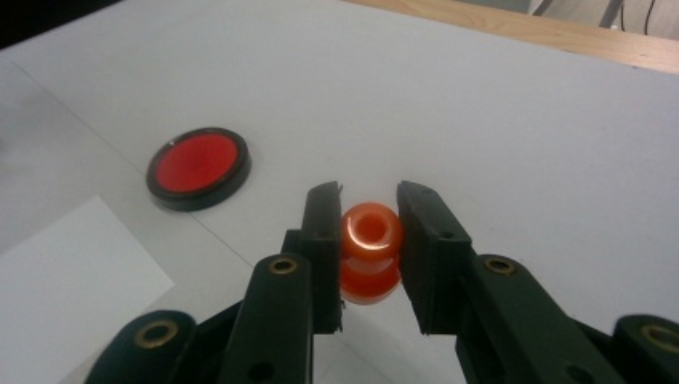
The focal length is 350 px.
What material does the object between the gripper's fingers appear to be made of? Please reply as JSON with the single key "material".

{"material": "plastic"}

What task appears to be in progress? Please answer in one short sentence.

The gripper appears to be grasping and moving a small object.

Distance between the disc seen at (x=197, y=167) and the spot at (x=273, y=168) please
(in inches) A rough figure will do.

2

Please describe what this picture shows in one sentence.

A dark two-fingered gripper holds a shiny orange-red object above a pale work surface, on which a round red item with a black rim and a white sheet are also visible.

